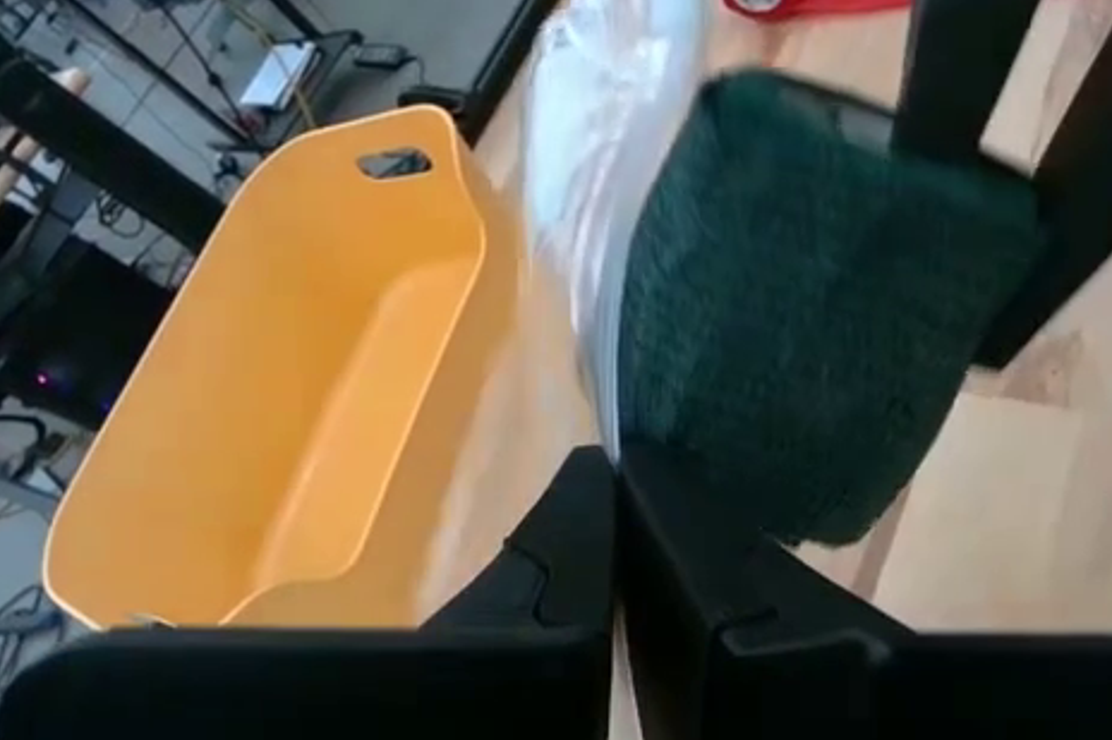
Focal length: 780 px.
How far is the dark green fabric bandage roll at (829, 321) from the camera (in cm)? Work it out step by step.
True size ~ 4.2 cm
Edge pixels: (639, 226), (960, 387)
Size in pixels = sqrt((960 - 639)**2 + (387 - 226)**2) = 359 px
Distance from the camera = focal length * true size / size in pixels = 780 * 4.2 / 359 = 9.1 cm
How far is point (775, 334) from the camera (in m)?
0.090
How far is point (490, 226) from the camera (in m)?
0.373
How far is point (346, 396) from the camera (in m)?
0.494
